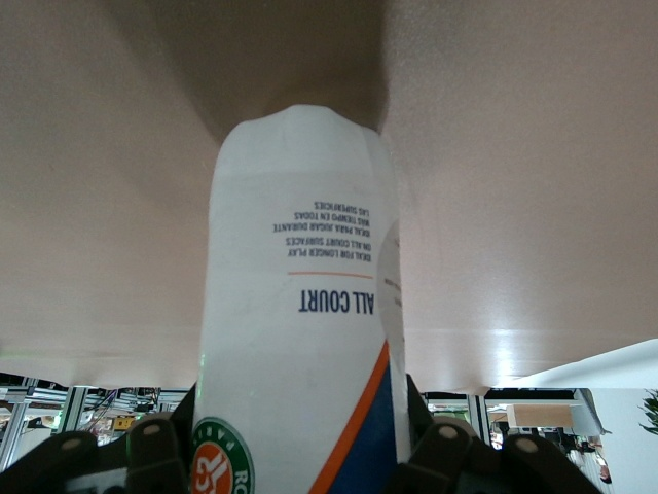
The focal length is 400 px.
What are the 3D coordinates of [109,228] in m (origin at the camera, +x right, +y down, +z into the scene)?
(-0.140, -0.014, 0.249)

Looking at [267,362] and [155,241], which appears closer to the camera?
[267,362]

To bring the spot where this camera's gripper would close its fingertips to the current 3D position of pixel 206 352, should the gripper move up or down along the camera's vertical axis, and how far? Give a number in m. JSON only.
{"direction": "up", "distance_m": 0.032}

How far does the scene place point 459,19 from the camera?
12.1 centimetres

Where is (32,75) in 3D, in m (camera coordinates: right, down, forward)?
(-0.107, -0.063, 0.141)

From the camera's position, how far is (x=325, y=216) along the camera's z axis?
0.401 feet

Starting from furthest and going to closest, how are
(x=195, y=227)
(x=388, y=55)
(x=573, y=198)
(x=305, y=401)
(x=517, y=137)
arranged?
(x=195, y=227) > (x=573, y=198) > (x=517, y=137) > (x=388, y=55) > (x=305, y=401)

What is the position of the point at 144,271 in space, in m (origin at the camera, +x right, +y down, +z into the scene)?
(-0.148, 0.016, 0.312)

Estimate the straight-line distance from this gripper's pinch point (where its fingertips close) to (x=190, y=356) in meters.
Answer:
0.549

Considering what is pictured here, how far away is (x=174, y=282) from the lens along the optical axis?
0.336 m

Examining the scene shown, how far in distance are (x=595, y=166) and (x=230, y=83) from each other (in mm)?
167

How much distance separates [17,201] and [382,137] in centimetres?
20.3

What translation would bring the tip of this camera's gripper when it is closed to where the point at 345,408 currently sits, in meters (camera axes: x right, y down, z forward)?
(0.014, -0.019, -0.055)

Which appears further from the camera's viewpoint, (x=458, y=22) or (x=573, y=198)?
(x=573, y=198)

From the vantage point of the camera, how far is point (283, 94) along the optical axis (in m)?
0.149

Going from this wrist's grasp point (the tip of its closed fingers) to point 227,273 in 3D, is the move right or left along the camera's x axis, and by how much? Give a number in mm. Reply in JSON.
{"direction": "left", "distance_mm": 22}

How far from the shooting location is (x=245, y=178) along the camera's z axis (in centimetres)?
12.9

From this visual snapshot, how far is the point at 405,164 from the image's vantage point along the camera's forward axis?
0.186 m

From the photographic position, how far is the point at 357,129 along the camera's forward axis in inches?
5.52

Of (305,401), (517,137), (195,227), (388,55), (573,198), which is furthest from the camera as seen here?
(195,227)

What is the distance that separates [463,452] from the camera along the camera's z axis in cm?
10.4

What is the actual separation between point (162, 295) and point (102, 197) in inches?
6.76

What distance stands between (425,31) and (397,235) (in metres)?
0.066

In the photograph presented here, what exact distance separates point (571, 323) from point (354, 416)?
424 millimetres

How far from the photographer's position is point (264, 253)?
0.392 ft

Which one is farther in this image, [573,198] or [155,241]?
[155,241]

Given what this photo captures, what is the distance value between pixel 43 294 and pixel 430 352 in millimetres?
486
